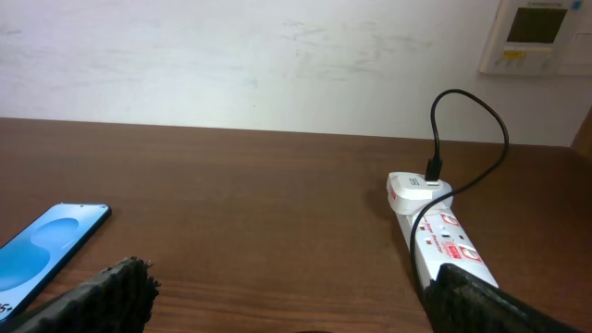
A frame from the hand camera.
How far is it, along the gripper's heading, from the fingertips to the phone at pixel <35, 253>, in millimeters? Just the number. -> 165
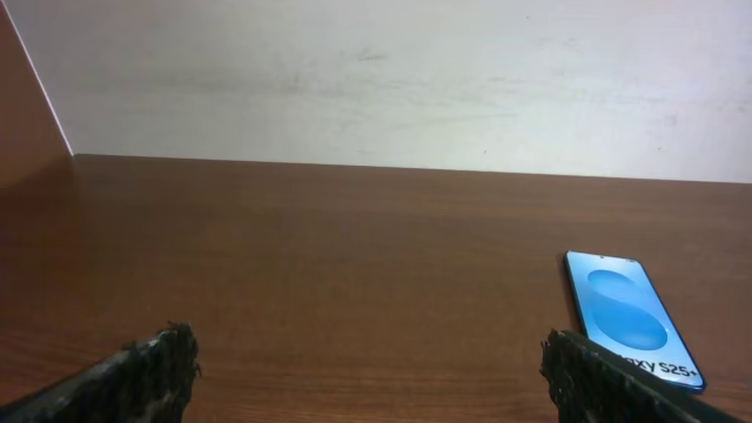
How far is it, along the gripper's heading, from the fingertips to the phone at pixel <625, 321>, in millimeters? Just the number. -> 183
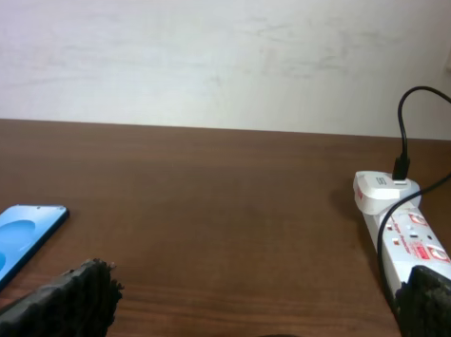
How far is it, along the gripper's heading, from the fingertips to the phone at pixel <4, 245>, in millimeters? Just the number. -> 179
